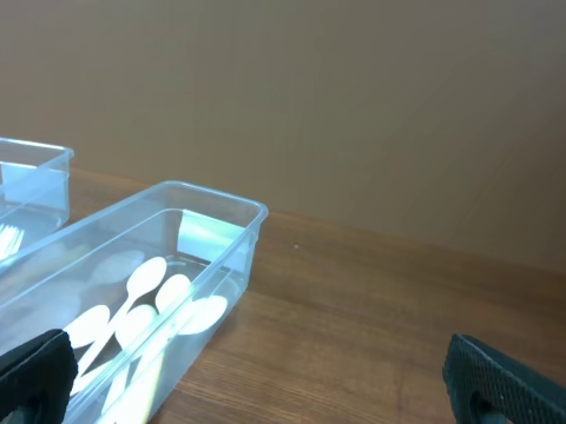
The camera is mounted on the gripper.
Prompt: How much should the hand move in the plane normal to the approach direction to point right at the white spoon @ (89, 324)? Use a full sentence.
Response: The in-plane displacement from the gripper axis to the white spoon @ (89, 324) amounts to 15.3 cm left and 16.2 cm down.

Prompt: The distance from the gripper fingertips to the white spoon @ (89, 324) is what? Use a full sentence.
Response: The straight-line distance between the gripper tips and the white spoon @ (89, 324) is 29.5 cm.

